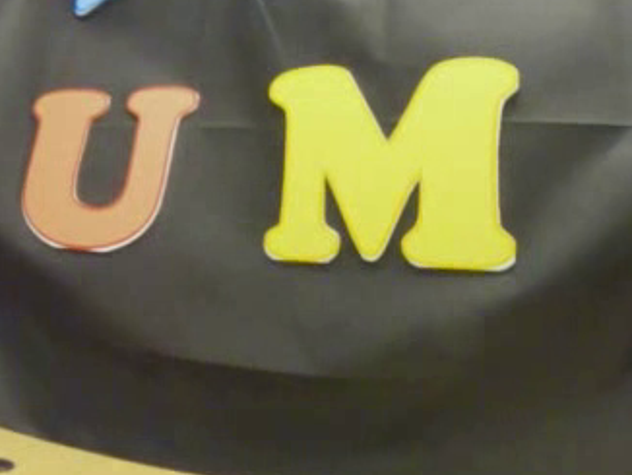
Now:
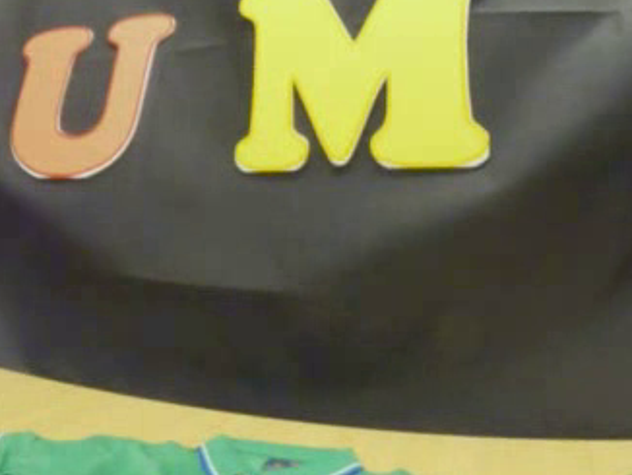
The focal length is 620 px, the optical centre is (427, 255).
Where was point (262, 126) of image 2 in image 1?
[293, 217]
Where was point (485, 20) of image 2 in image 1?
[516, 128]
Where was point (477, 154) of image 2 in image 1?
[504, 259]
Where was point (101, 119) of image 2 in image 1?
[122, 192]
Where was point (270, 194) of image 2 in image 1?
[298, 283]
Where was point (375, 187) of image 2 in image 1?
[403, 282]
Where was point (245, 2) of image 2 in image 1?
[275, 88]
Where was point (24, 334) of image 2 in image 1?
[32, 398]
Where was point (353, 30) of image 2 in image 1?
[387, 128]
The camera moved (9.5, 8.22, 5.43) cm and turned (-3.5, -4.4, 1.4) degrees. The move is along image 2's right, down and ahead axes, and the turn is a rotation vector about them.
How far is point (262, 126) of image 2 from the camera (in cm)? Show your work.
In image 1: (293, 217)
Lens distortion: too large to triangulate
Depth by eye ≈ 78.2 cm
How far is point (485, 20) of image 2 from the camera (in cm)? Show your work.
In image 1: (516, 128)
Lens distortion: too large to triangulate
Depth by eye ≈ 69.4 cm
